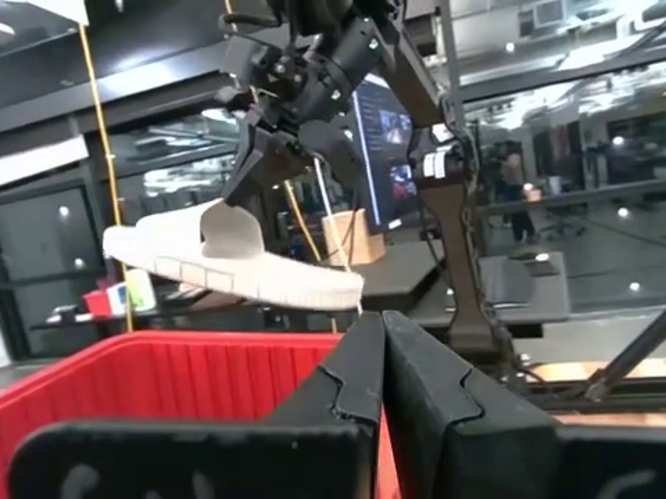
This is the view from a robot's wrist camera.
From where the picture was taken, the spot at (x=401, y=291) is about 1.10 m away.
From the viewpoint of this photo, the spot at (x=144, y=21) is 3.52 m away.
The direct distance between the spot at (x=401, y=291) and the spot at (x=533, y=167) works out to 2.99 m.
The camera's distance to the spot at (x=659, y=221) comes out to 3.43 m.
